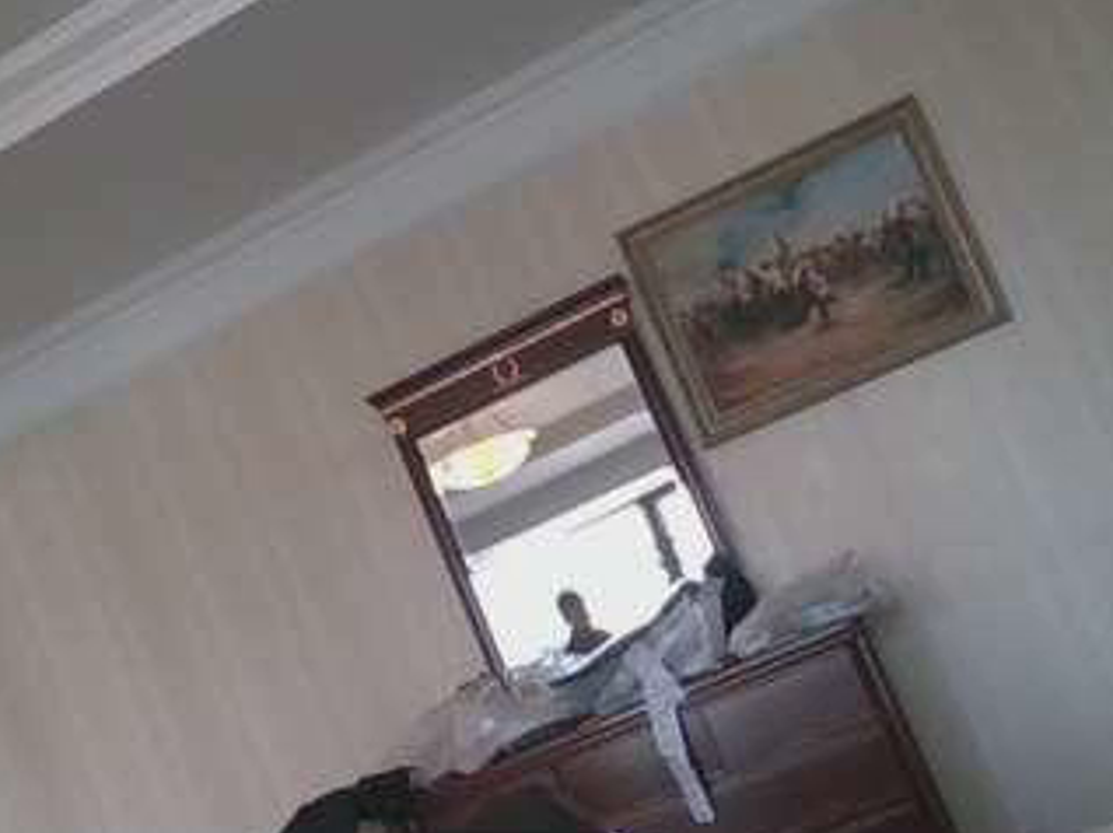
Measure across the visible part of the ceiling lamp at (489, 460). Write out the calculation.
Physical size ≈ 26.0 cm
Edge pixels: (436, 478), (529, 447)
Size in the image = √((529 − 436)² + (478 − 447)²) = 98 px
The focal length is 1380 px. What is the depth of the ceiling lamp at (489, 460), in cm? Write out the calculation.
Distance from the camera = focal length × physical size ÷ size in the image = 1380 × 26.0 ÷ 98 = 366.1 cm
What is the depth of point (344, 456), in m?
3.752
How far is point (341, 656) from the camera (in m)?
3.754
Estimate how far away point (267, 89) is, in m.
3.136
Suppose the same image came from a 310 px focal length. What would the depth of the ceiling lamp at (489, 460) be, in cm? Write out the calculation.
Distance from the camera = focal length × physical size ÷ size in the image = 310 × 26.0 ÷ 98 = 82.2 cm
